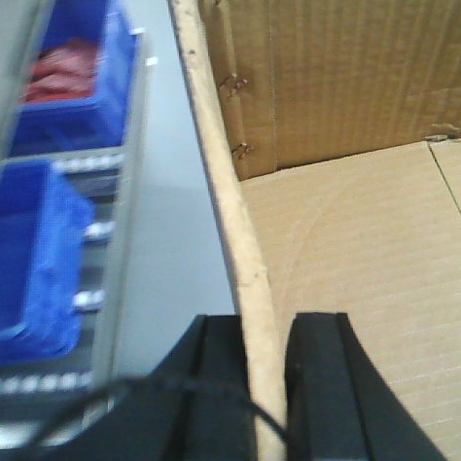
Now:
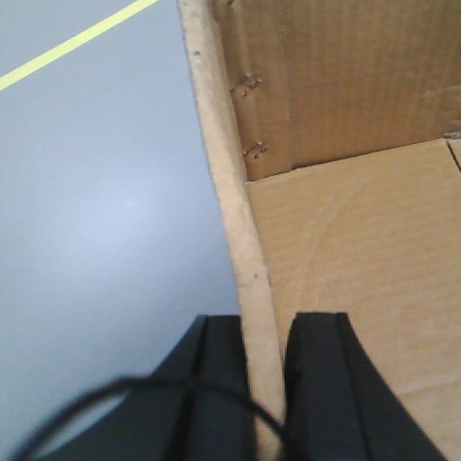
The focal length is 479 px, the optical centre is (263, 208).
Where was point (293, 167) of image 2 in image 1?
[277, 168]
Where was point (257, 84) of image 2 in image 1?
[242, 84]
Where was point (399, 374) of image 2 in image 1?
[383, 374]
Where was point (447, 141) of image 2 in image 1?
[429, 144]
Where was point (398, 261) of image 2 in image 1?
[381, 261]
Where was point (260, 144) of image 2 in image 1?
[245, 145]
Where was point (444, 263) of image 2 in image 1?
[426, 263]
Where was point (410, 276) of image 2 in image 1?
[394, 277]
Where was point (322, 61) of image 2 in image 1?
[309, 63]
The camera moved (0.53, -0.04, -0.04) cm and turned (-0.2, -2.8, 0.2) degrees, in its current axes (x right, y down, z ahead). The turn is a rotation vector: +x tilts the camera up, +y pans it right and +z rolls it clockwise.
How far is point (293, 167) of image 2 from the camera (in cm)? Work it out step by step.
Same point in image 1: (277, 168)
Lens distortion: small
Without the rotation = (277, 168) rotated by (0.2, 2.8, -0.2) degrees = (300, 166)
Disparity in x = 300 - 293 = 7 px, too small to triangulate
Estimated depth ~ 33.9 cm
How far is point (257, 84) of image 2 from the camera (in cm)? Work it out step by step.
Same point in image 1: (242, 84)
Lens distortion: small
Without the rotation = (242, 84) rotated by (0.2, 2.8, -0.2) degrees = (265, 82)
Disparity in x = 265 - 257 = 8 px, too small to triangulate
Estimated depth ~ 25.6 cm
